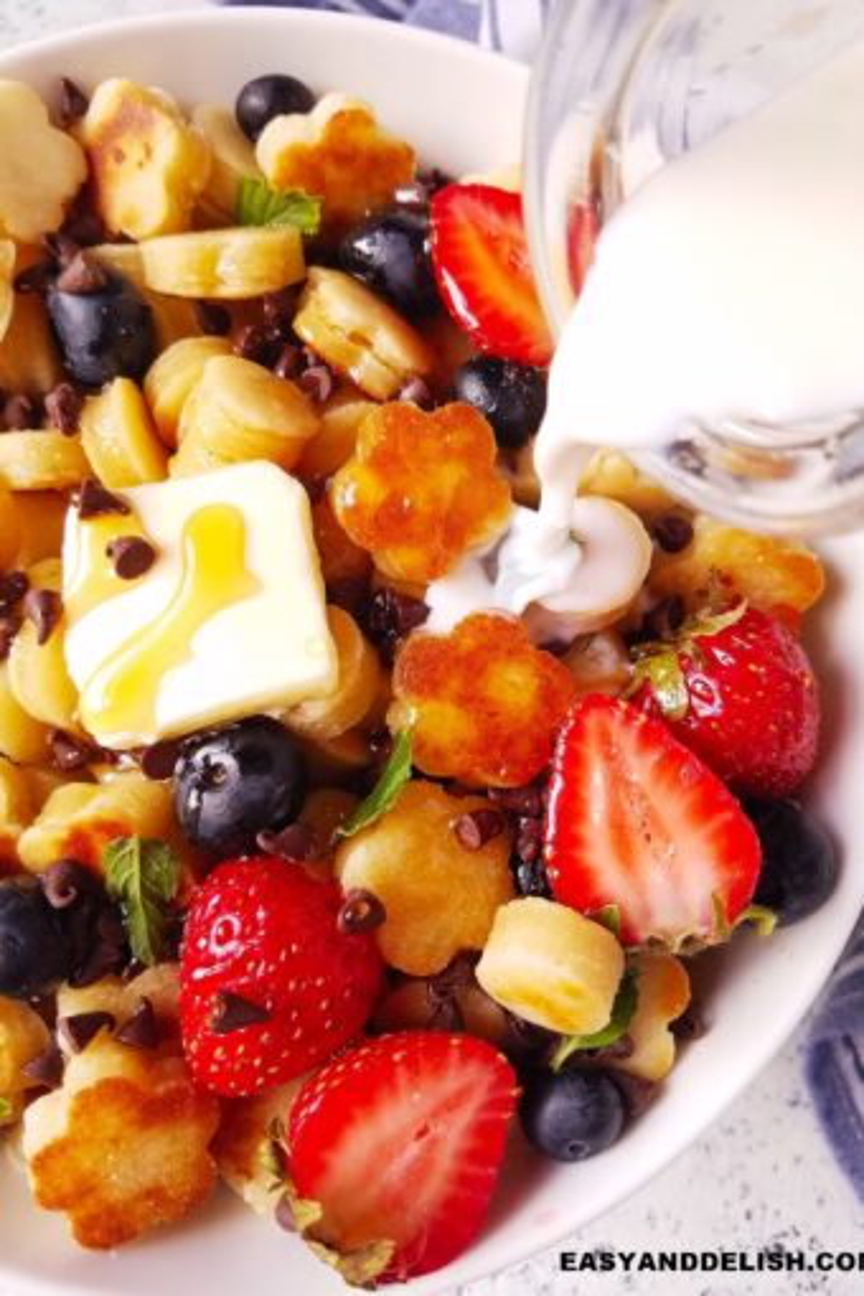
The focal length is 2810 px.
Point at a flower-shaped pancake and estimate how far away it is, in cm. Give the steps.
Location: (120, 1144)
Opposite edges: (77, 1241), (161, 1058)
Span in the image = √((161 − 77)² + (1241 − 1058)²) = 201 px
Actual span ≈ 2.4 cm
Depth = focal length × actual span / span in the image = 2810 × 2.4 / 201 = 33.6 cm
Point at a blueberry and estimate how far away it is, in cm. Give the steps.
Location: (237, 783)
Opposite edges: (186, 834), (290, 735)
Span in the image = √((290 − 186)² + (834 − 735)²) = 144 px
Actual span ≈ 1.7 cm
Depth = focal length × actual span / span in the image = 2810 × 1.7 / 144 = 33.2 cm
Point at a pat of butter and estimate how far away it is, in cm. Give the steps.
Location: (196, 608)
Opposite edges: (80, 715), (308, 501)
Span in the image = √((308 − 80)² + (715 − 501)²) = 313 px
Actual span ≈ 3.8 cm
Depth = focal length × actual span / span in the image = 2810 × 3.8 / 313 = 34.1 cm
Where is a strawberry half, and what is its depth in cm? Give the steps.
Location: (646, 829)
Opposite edges: (570, 715), (720, 938)
Span in the image = √((720 − 570)² + (938 − 715)²) = 269 px
Actual span ≈ 3.2 cm
Depth = focal length × actual span / span in the image = 2810 × 3.2 / 269 = 33.4 cm
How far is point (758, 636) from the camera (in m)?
0.34
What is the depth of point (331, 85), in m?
0.38
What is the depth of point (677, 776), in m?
0.34
